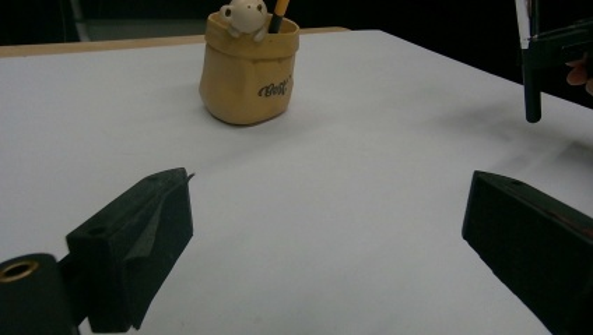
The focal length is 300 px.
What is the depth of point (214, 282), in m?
0.150
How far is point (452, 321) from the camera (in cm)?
15.3
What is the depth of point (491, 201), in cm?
8.1
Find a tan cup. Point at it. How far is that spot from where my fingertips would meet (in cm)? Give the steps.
Where the fingertips would meet: at (322, 187), depth: about 11.4 cm
Tan cup: at (245, 83), depth: about 24.1 cm
Forward = object depth - fingertip depth = 24.1 - 11.4 = 12.7 cm
Right of the fingertips: about -5.0 cm
Down from the fingertips: about -7.5 cm
Distance = sqrt(forward^2 + right^2 + down^2) = sqrt(12.7^2 + (-5.0)^2 + (-7.5)^2) = 15.6 cm
